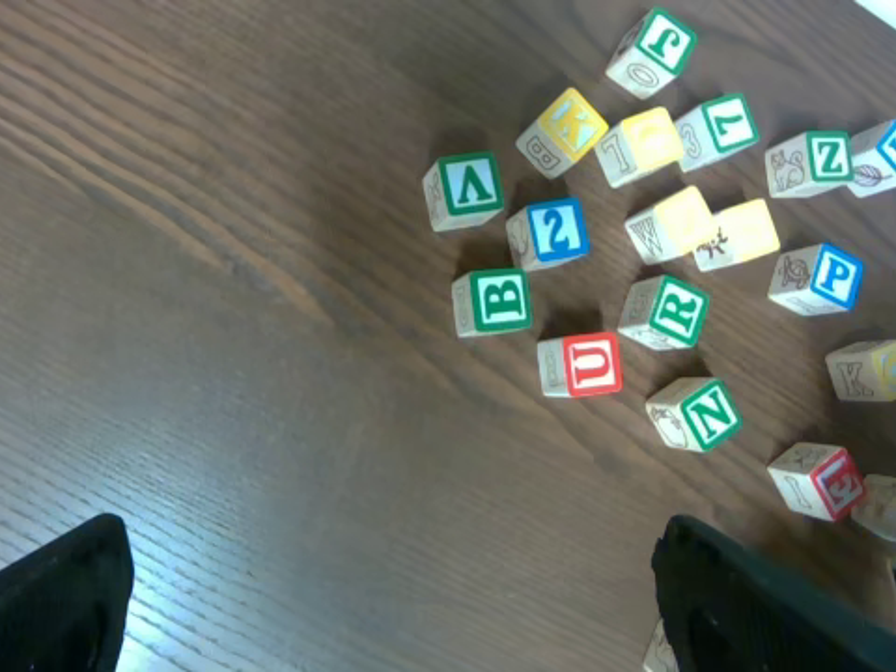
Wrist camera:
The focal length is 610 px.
Question: If the picture were mirrored top-to-bottom, would the wooden block seen at (814, 469) then sit nearer the top edge than the cube seen at (893, 150)?
(A) yes
(B) no
Answer: A

Question: A graduated filter darkens the photo progressively toward its bottom edge. Which of the cube seen at (893, 150) or the wooden block seen at (814, 469) gets darkened more?
(A) the cube
(B) the wooden block
Answer: B

